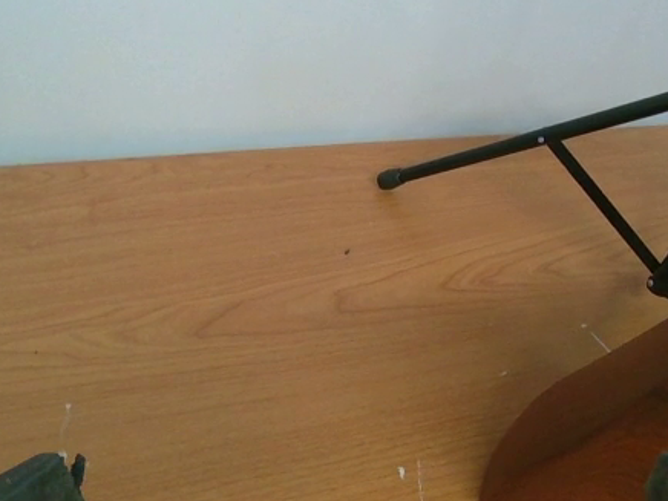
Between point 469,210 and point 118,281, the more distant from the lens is point 469,210.
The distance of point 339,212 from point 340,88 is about 0.125 m.
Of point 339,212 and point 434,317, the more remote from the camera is point 339,212.
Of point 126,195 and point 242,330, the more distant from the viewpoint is point 126,195.
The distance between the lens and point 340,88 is 0.572 m.
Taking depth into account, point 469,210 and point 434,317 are 0.139 m apart.
